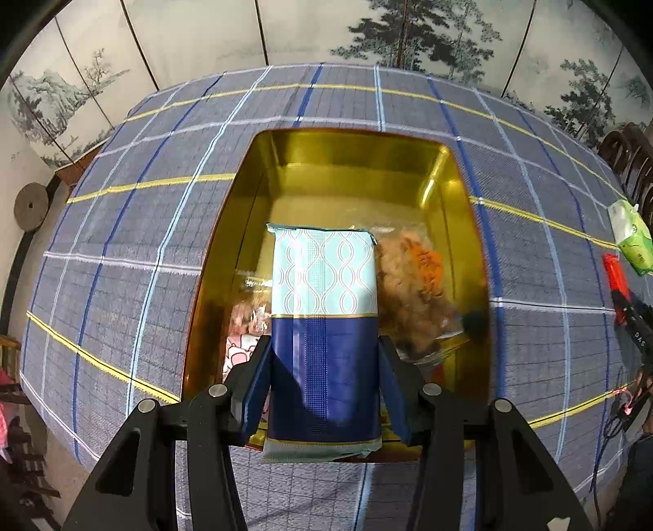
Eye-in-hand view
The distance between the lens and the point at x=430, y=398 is 0.068 m.
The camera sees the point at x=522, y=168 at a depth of 0.243 m.
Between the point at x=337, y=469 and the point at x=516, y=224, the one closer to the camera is the point at x=337, y=469.
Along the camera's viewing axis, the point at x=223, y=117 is 0.289 m out.
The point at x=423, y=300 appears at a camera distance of 0.125 m.
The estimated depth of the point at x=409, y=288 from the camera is 0.127 m.
